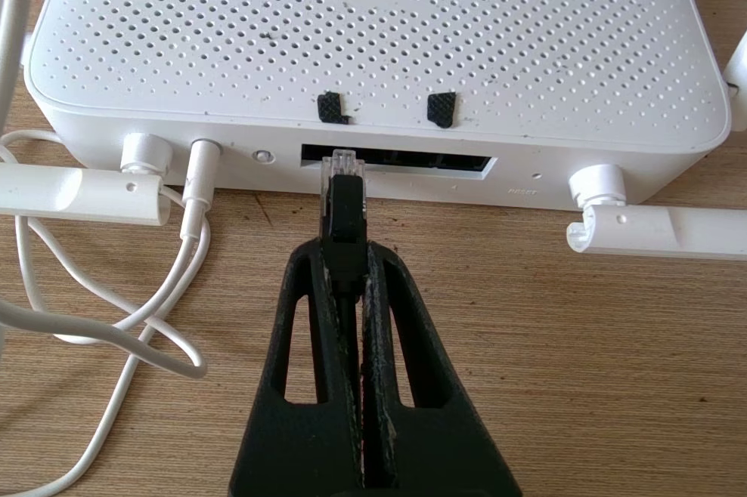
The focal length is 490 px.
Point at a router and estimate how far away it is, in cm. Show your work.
Position in the image: (376, 75)
Edge pixels: (38, 105), (729, 105)
Size in the image = 729 - 38 = 691 px
Real size ≈ 20.1 cm
Depth = focal length × real size / size in the image = 490 × 20.1 / 691 = 14.3 cm
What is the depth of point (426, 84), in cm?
14.2
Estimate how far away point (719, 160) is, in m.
0.178
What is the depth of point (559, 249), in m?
0.163
